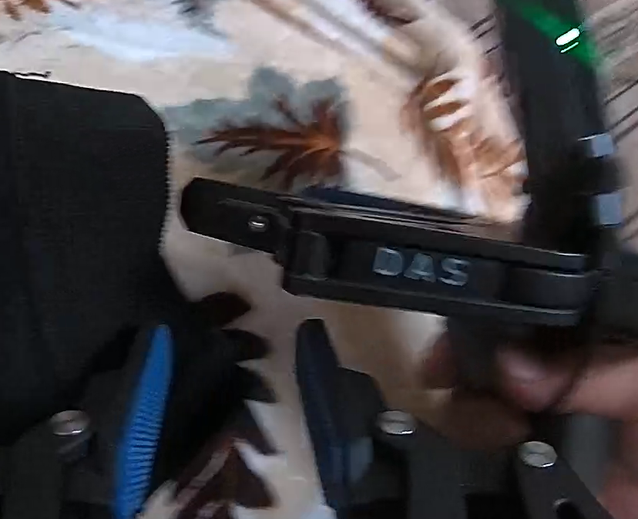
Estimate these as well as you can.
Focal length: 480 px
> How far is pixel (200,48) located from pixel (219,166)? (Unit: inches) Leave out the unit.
4.0
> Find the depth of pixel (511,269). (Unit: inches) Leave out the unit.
4.2
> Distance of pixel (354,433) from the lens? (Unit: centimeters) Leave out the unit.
8.1
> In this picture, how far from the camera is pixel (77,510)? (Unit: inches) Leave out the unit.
2.4
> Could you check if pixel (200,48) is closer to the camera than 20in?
Yes.
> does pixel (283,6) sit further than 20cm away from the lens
Yes.
